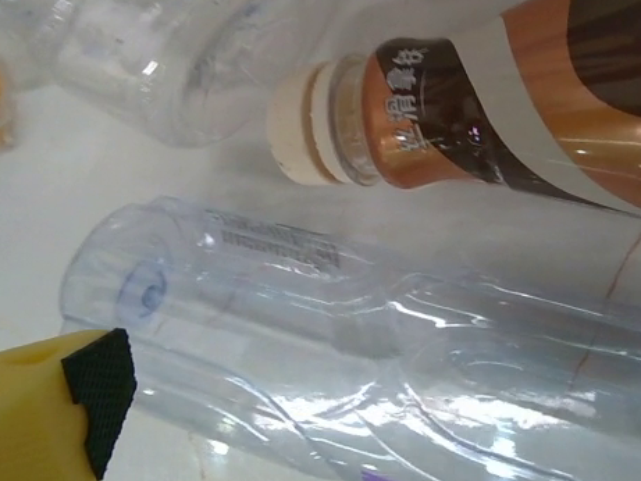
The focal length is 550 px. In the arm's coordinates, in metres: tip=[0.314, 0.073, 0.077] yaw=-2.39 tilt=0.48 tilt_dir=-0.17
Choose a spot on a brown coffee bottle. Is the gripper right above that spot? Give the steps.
Brown coffee bottle: at (612, 93)
Spot straight below the gripper: (460, 264)
Error right in the picture: about 0.034 m
Error up in the picture: about 0.045 m
Picture right, in the arm's axes = (cos(yaw), sin(yaw)) = (cos(-2.39), sin(-2.39)) = (-0.731, -0.683)
Picture up, in the arm's axes = (-sin(yaw), cos(yaw)) = (0.683, -0.731)
Move = error right * picture right + error up * picture up = 0.034 * (-0.731, -0.683) + 0.045 * (0.683, -0.731) = (0.006, -0.056) m
New position = tip + move = (0.314, 0.073) + (0.006, -0.056) = (0.320, 0.017) m
Distance to move = sqrt(0.006^2 + (-0.056)^2) = 0.056 m
Lined up (within 0.02 m)? 0.056 >= 0.02, so no
